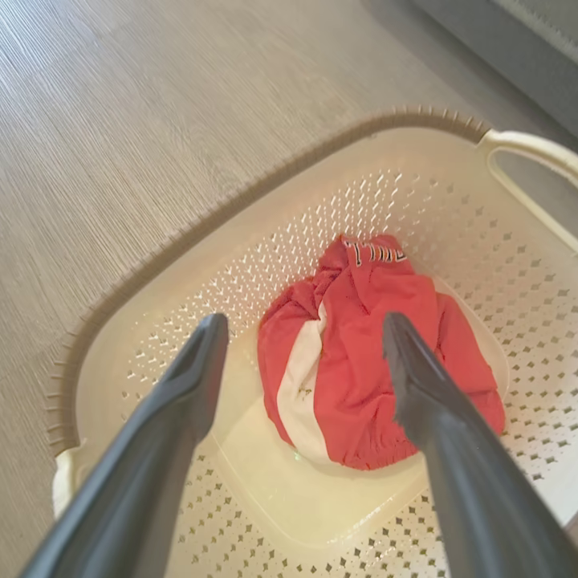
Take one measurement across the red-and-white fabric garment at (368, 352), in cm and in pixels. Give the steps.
True span ≈ 17.4 cm
Opposite edges: (336, 241), (399, 460)
Span in the image = √((399 − 336)² + (460 − 241)²) = 228 px
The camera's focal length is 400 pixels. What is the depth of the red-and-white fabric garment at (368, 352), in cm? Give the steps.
Depth = focal length × true span / span in the image = 400 × 17.4 / 228 = 30.5 cm
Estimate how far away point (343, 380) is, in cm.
28.9
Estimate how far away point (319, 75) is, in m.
0.455
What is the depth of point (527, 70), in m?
0.351
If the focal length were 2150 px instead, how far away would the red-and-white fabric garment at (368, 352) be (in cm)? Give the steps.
Depth = focal length × true span / span in the image = 2150 × 17.4 / 228 = 164.1 cm
